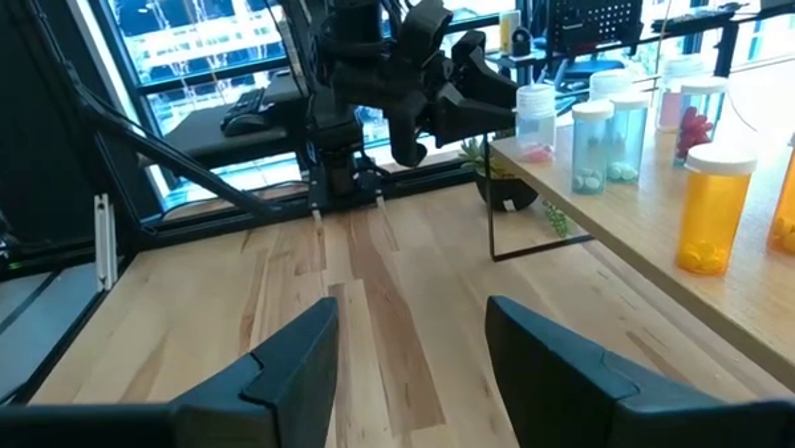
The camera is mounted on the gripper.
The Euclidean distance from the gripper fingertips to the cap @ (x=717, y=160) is 171 millimeters.
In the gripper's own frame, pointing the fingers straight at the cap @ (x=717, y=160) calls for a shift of 140 millimeters to the right and 22 millimeters up.
